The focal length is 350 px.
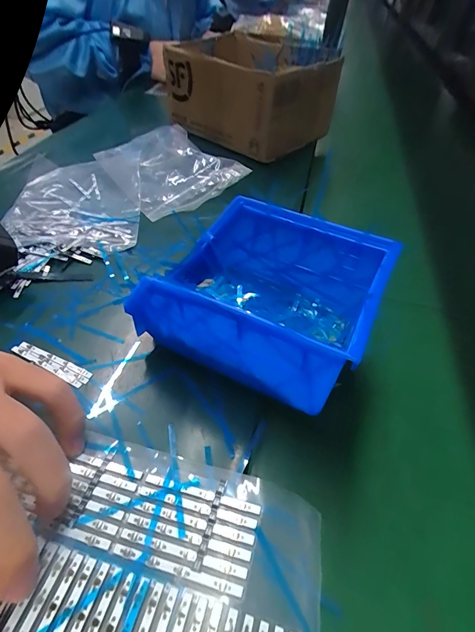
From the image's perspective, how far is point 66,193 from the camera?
390 mm

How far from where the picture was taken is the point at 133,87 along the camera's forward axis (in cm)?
72.1

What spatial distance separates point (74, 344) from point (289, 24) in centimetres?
131.3

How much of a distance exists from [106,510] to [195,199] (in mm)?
295

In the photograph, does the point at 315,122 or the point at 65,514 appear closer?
the point at 65,514

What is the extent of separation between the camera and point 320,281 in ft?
0.84

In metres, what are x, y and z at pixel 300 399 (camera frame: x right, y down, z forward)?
(0.036, 0.048, 0.203)

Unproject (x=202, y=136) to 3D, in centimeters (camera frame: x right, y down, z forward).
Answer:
(-5.1, -26.6, 52.0)

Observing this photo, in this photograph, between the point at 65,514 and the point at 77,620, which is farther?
the point at 65,514

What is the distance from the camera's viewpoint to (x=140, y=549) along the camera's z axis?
0.526 ft

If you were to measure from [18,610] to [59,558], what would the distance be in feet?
0.07

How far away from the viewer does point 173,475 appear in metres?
0.18

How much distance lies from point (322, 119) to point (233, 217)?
36.6cm

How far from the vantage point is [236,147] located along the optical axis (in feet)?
1.61

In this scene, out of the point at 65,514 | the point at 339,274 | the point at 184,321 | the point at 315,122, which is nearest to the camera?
the point at 65,514

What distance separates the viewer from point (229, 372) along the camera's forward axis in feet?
0.74

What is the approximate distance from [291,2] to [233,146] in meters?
1.89

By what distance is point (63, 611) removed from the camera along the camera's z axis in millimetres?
145

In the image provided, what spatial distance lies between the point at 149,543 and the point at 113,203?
1.072 ft

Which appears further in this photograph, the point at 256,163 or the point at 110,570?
the point at 256,163

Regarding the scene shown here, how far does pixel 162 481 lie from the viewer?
18.2cm

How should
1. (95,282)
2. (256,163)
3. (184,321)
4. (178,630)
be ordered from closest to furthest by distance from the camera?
(178,630) → (184,321) → (95,282) → (256,163)

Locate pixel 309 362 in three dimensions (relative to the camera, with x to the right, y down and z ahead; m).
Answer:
(0.035, 0.023, 0.172)
